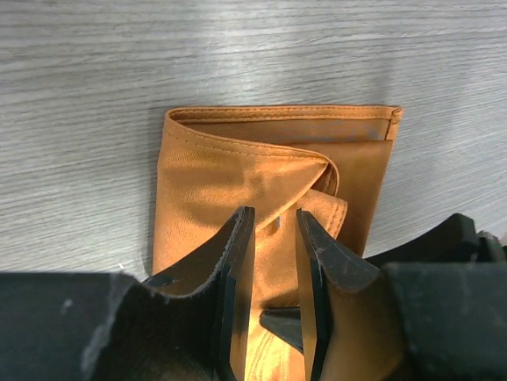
If we only count the gripper's forward direction, how far is the cloth at (279,161) from the fingertips?
Answer:
approximately 2.6 cm
